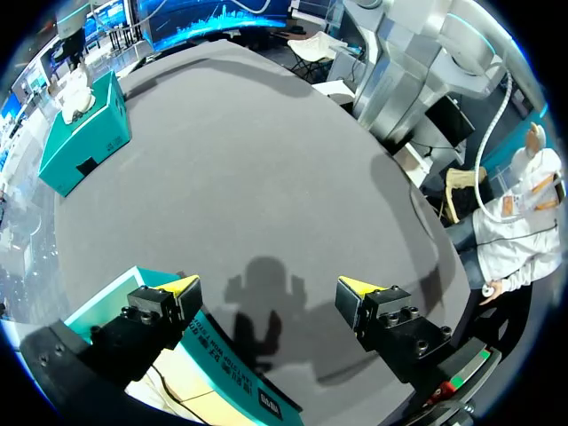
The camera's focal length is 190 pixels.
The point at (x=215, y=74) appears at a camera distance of 51.9cm.
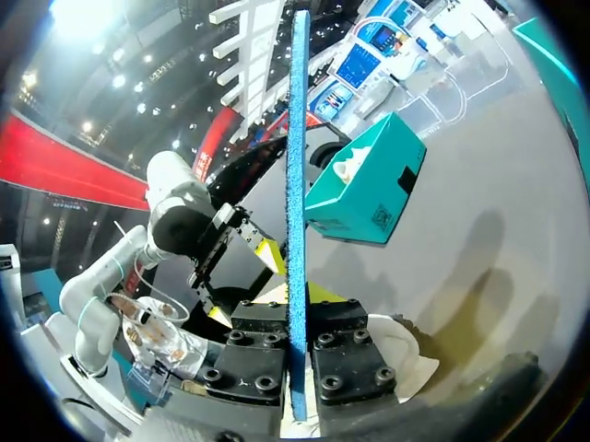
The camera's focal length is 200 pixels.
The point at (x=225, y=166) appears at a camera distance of 246.5cm.
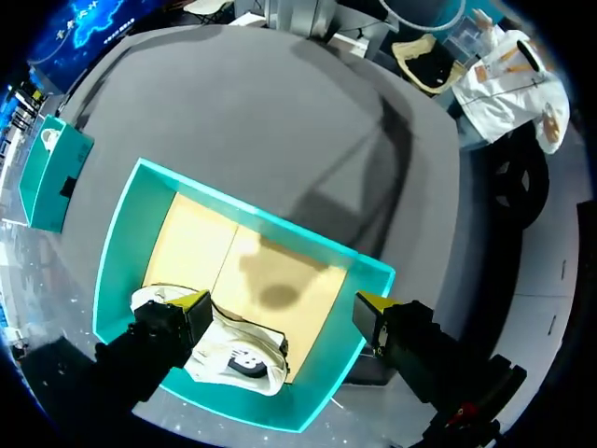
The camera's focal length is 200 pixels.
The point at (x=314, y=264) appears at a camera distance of 34.7cm.
